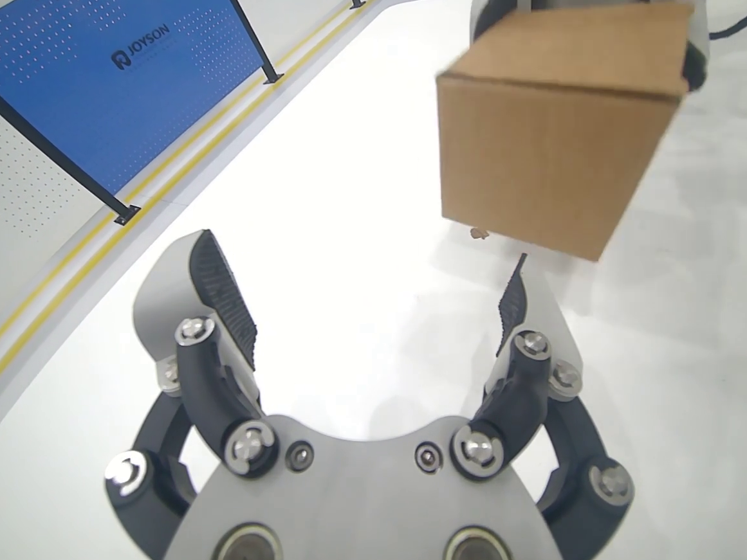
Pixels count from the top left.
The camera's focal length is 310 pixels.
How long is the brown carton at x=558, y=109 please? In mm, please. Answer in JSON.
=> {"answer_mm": 114}
